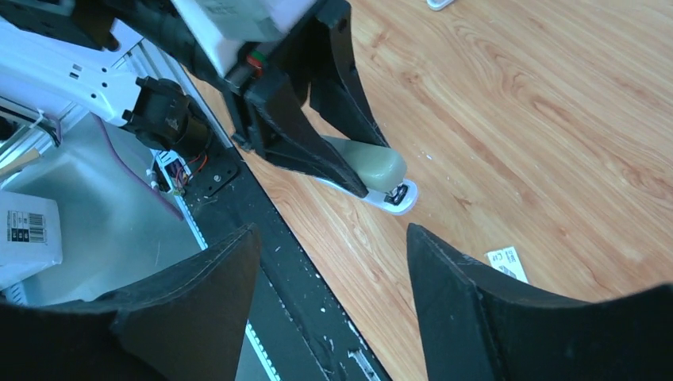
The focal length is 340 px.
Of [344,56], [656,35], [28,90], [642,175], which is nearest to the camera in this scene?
[344,56]

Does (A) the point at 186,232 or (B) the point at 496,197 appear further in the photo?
(A) the point at 186,232

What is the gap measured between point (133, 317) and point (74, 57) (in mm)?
452

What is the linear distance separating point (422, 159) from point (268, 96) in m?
0.332

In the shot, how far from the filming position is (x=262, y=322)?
457 millimetres

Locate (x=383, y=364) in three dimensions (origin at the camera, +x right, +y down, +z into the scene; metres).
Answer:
(0.061, 0.211, 0.406)

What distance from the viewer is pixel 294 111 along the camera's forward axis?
18.2cm

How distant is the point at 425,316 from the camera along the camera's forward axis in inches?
4.47

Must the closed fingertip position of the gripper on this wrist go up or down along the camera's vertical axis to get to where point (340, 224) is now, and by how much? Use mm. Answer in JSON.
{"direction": "down", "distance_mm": 31}

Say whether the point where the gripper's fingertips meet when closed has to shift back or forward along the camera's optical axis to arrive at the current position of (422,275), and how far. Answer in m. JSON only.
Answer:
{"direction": "back", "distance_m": 0.034}

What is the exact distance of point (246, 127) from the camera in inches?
8.38

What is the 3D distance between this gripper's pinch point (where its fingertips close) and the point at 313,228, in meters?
0.331

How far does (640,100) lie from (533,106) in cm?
11.1

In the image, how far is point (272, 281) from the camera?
0.471 meters

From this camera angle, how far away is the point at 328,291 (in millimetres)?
447

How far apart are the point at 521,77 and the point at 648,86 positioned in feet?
0.443

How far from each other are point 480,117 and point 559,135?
0.311ft

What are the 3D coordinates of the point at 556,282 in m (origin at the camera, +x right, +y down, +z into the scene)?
(0.249, 0.104, 0.375)

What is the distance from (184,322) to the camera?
0.074m

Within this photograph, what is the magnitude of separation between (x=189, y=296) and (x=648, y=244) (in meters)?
0.466

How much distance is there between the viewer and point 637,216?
0.368m

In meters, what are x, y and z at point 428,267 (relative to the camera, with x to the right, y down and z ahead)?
(0.030, 0.025, 0.108)

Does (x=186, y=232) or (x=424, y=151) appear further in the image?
(x=186, y=232)

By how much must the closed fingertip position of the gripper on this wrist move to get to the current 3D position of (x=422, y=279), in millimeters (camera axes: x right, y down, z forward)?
(36, 13, -34)

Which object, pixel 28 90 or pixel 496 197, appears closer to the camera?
pixel 496 197

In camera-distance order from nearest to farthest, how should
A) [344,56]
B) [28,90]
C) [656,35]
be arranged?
[344,56] → [656,35] → [28,90]

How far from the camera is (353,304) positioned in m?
0.435
